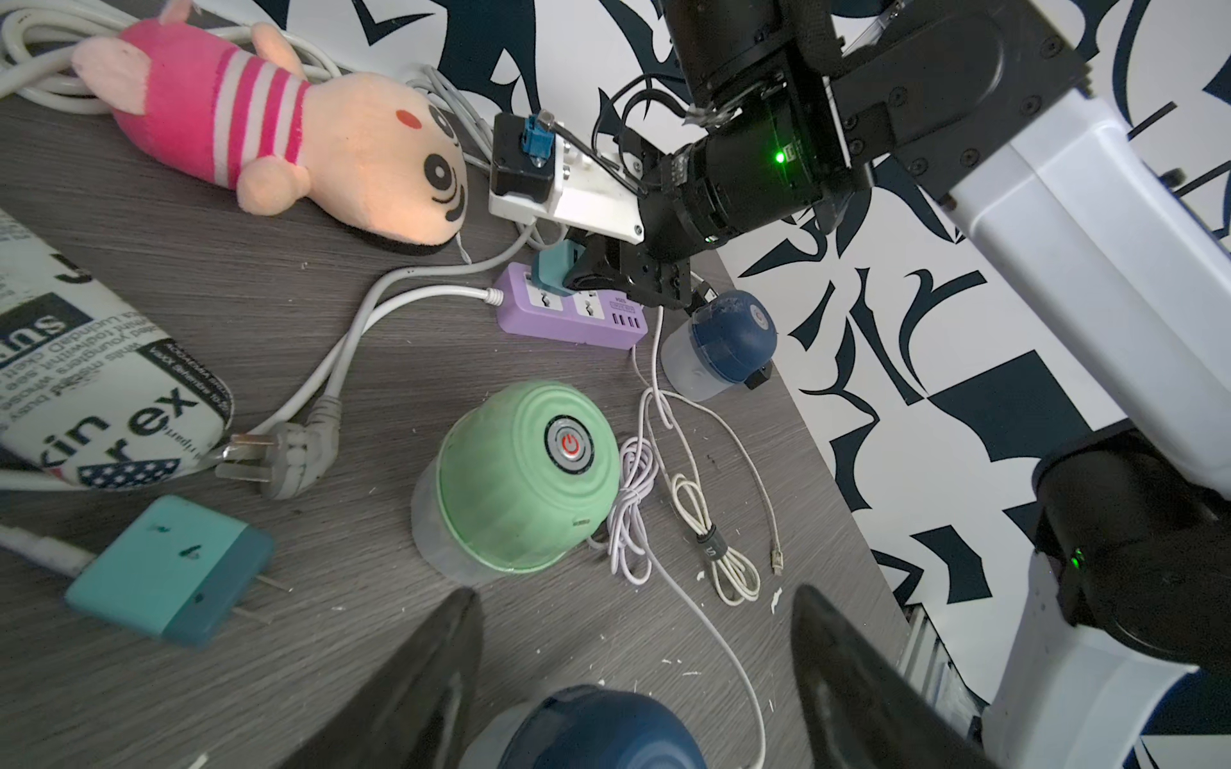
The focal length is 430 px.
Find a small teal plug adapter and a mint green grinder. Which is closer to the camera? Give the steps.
Small teal plug adapter: at (173, 575), depth ~ 16.4 cm
Mint green grinder: at (519, 484), depth ~ 18.6 cm
Depths: 16.4 < 18.6
Closer: small teal plug adapter
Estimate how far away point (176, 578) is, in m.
0.17
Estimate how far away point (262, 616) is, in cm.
19.3
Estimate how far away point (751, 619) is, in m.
0.41
